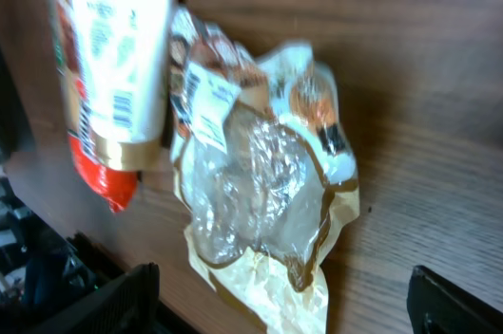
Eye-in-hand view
Starting from the current fingertip position, how should the arm move in the gripper frame to reach the packet at pixel (261, 157) (m)? Round it. -> left by 0.01 / up by 0.01 / forward by 0.07
